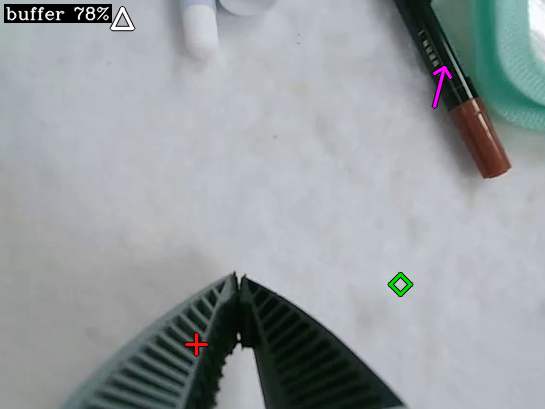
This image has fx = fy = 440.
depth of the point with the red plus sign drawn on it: 4 inches
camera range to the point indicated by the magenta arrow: 5 inches
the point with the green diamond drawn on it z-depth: 5 inches
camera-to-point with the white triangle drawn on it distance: 6 inches
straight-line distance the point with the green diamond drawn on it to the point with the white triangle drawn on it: 5 inches
